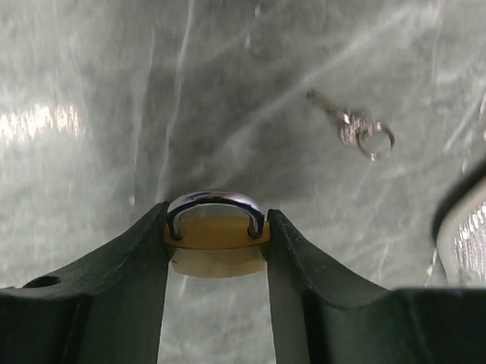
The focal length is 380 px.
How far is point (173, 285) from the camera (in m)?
0.176
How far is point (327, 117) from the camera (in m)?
0.151
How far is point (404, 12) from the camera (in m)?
0.138
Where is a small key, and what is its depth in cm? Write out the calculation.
Location: (355, 129)
Endpoints: (340, 138), (354, 113)
Span in the image = √((354 − 340)² + (138 − 113)²) = 29 px
Real span ≈ 1.2 cm
Depth = focal length × real span ÷ span in the image = 380 × 1.2 ÷ 29 = 15.7 cm
